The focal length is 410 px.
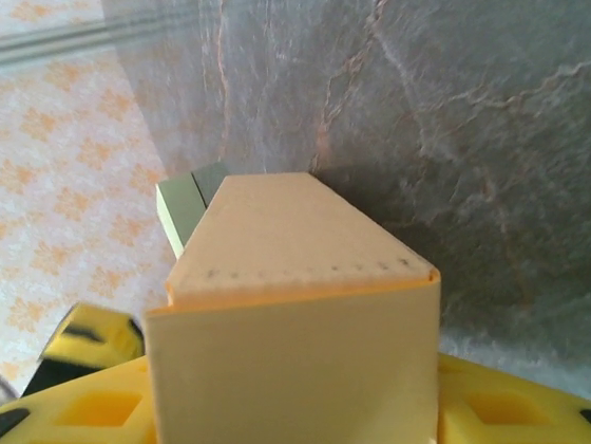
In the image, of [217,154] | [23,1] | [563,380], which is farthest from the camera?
[23,1]

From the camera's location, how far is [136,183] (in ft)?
2.392

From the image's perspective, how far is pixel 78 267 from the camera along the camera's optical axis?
0.692 m

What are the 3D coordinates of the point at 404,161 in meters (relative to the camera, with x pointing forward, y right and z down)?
(0.134, 0.036, -0.020)

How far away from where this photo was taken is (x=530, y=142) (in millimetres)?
92

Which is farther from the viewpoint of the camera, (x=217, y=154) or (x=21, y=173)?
(x=21, y=173)

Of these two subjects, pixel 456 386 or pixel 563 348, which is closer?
pixel 456 386

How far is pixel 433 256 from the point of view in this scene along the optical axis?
0.141 m

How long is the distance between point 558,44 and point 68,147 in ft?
2.487

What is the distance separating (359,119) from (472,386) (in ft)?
0.331

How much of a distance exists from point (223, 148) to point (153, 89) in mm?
229

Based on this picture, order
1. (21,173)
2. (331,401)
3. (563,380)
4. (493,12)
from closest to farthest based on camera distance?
(331,401), (493,12), (563,380), (21,173)

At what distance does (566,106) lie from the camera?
0.082 meters

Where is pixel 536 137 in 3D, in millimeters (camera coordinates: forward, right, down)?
(90, 54, -19)

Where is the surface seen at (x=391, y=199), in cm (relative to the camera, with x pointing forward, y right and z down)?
(14.9, 3.5, -0.8)

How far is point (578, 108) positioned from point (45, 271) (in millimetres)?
760

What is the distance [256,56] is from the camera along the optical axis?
202mm

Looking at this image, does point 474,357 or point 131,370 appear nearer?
point 131,370

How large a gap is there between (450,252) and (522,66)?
0.063 m

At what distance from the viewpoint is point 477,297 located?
0.422 feet

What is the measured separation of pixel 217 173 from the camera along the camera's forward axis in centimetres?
36.9

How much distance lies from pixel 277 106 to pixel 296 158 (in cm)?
2.7

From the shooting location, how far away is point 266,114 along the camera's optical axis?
0.220m
